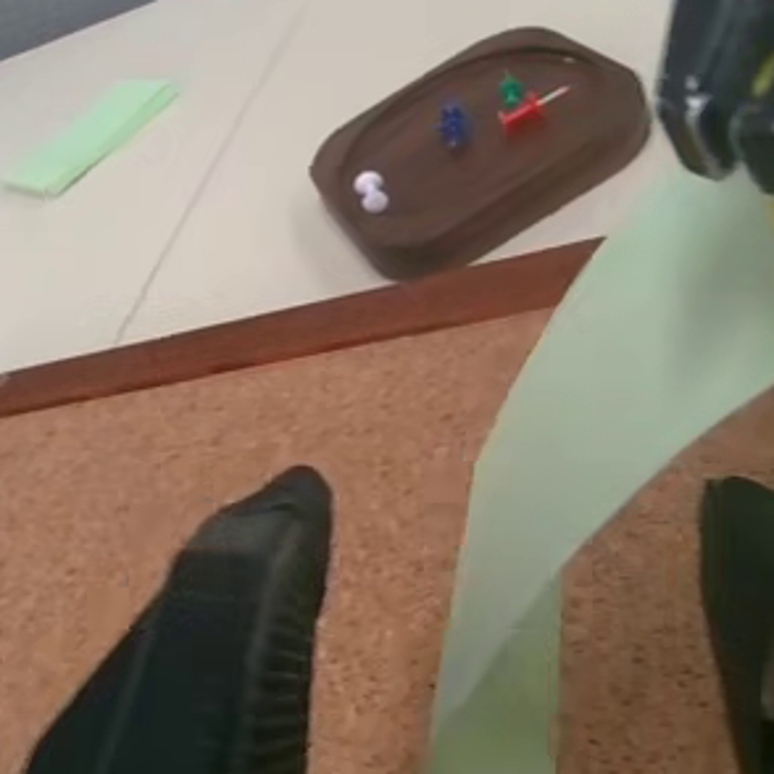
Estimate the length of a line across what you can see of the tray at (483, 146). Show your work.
True size ~ 9.0 cm
Opposite edges: (346, 232), (617, 63)
Apparent size = sqrt((617 - 346)**2 + (232 - 63)**2) = 319 px
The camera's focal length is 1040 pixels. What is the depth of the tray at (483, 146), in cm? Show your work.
Depth = focal length * true size / apparent size = 1040 * 9.0 / 319 = 29.3 cm
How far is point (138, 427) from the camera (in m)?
0.259
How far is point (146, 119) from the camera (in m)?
0.463
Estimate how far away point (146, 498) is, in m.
0.237
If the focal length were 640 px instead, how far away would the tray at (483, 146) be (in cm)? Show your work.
Depth = focal length * true size / apparent size = 640 * 9.0 / 319 = 18.1 cm
